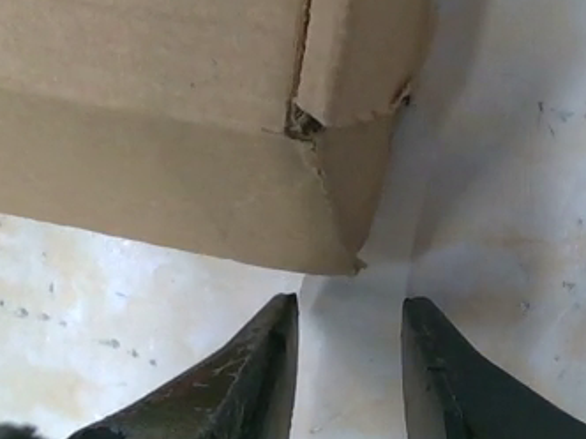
Q1. Estimate the camera's range to the point at column 452, row 198.
A1. 143 mm

Q2. Please report the distance between the lens and the point at column 533, row 194.
A2. 137 mm

Q3. Need depth of the point at column 260, row 420 from the camera.
A3. 99 mm

Q4. Give me the direct distance from the point at column 465, row 180 to the point at column 263, row 291.
A4. 53 mm

Q5. What is the distance between the camera and the point at column 263, row 291?
A5. 161 mm

Q6. The point at column 338, row 305 — depth?
A6. 156 mm

